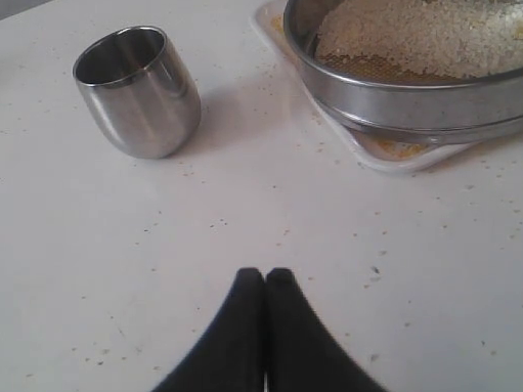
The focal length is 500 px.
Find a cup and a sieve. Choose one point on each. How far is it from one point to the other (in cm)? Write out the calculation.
Cup: at (134, 83), depth ≈ 31.8 cm
Sieve: at (368, 95), depth ≈ 28.0 cm
Difference across the image ≈ 14.0 cm
Depth difference = 31.8 - 28.0 = 3.8 cm
Straight-line distance = √(difference across the image² + depth difference²) = √(14.0² + 3.8²) = 14.5 cm
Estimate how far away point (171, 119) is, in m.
0.34
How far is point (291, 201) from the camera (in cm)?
31.0
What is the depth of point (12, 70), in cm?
54.3
